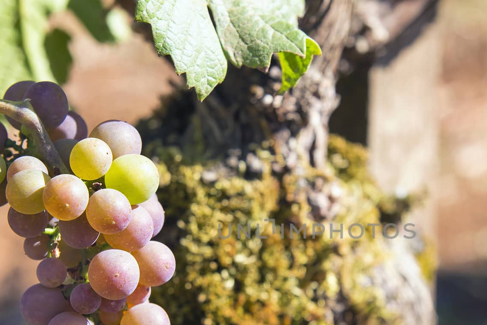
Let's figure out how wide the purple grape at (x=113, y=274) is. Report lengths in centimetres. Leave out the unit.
1.4
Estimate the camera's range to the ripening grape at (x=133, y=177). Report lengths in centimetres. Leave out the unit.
22.6
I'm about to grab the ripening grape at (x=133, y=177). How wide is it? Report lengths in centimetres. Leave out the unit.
1.3
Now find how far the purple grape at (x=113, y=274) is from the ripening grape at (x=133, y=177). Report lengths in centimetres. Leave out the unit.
2.6
